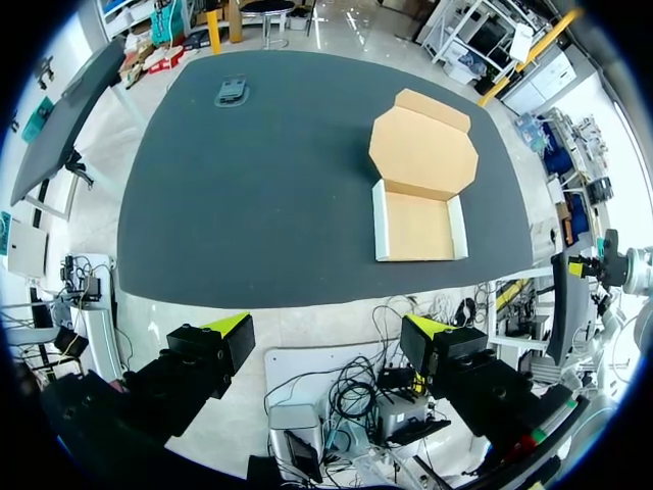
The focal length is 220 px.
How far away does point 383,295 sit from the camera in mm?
368

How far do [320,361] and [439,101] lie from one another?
3.907 feet

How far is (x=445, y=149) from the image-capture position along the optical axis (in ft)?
1.160

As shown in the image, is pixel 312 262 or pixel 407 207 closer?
pixel 312 262

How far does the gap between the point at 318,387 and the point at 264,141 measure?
105.9 centimetres

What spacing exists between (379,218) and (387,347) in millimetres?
909

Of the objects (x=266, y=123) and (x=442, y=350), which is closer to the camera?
(x=442, y=350)

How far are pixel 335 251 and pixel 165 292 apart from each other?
12.26 inches

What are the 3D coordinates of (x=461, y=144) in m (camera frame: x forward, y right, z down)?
(0.354, 0.277, -0.198)

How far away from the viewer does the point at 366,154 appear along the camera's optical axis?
1.373 ft

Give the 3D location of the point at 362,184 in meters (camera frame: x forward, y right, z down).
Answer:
(0.401, 0.066, -0.106)

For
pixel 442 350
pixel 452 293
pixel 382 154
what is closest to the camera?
pixel 442 350

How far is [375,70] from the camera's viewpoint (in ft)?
1.661

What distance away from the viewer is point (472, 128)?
0.551 metres

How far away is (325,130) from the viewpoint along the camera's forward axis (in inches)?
16.25

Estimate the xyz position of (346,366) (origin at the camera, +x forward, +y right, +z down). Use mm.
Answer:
(934, 90, 631)

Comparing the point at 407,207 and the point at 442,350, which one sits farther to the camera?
the point at 407,207

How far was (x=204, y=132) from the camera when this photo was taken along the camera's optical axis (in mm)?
359

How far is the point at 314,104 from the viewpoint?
424 mm

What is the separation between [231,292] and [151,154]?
13.91 inches

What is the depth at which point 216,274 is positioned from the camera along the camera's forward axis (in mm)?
316

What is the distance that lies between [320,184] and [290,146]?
0.331 ft

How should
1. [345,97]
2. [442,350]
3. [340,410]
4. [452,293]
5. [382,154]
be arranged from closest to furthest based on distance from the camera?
[442,350] → [382,154] → [345,97] → [340,410] → [452,293]
